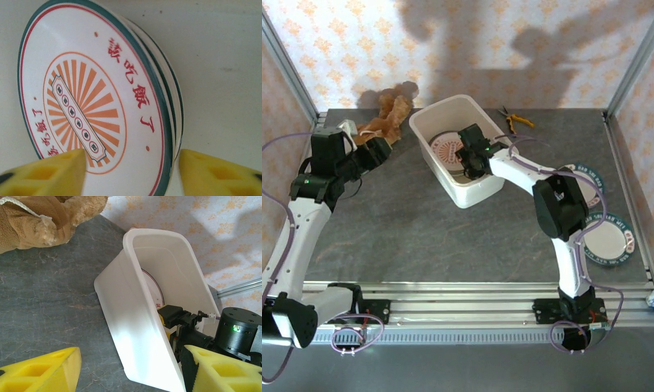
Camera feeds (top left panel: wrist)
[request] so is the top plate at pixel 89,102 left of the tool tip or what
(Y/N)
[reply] Y
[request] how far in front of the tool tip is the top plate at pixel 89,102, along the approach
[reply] 47 millimeters
